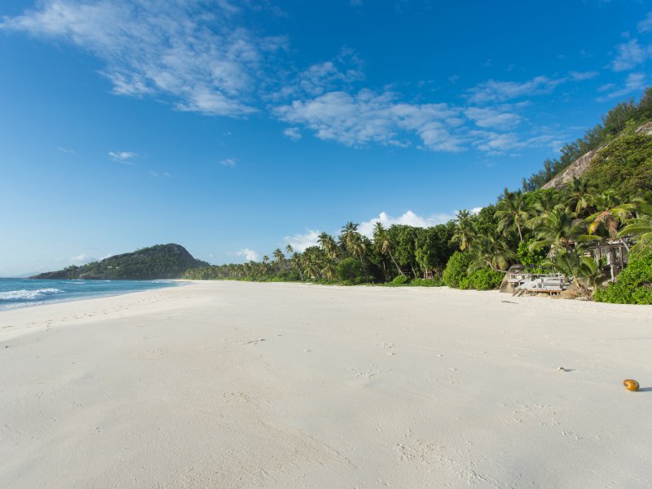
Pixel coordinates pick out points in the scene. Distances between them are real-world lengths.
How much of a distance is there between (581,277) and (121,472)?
21.8 meters

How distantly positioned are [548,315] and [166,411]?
12.6m

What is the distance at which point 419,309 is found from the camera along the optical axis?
14.8 metres

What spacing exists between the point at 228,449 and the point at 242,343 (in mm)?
4804

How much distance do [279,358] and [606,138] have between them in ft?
332

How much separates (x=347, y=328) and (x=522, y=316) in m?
6.55

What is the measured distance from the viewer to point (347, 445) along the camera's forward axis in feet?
11.1

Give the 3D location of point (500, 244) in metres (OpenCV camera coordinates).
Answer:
(17.01, -0.04, 32.94)

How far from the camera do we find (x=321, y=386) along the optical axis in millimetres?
5043

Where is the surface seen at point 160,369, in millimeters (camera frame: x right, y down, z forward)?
(-2943, 2220, 6008)

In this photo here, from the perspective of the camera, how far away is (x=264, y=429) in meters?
3.72

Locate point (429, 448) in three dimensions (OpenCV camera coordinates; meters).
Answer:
(1.01, 1.99, 3.30)

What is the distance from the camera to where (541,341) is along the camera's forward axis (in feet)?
25.6

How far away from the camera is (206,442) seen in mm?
3479

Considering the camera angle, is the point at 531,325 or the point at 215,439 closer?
the point at 215,439

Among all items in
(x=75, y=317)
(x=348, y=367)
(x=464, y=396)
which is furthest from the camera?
(x=75, y=317)

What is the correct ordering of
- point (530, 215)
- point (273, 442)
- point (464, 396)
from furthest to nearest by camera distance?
point (530, 215) > point (464, 396) > point (273, 442)

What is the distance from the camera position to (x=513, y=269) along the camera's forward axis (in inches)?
1136

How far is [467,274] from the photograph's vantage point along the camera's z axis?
32375 mm

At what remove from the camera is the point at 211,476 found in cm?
292

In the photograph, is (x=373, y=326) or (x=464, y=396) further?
(x=373, y=326)

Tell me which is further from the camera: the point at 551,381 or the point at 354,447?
the point at 551,381

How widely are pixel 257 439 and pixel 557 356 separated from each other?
5.87 m
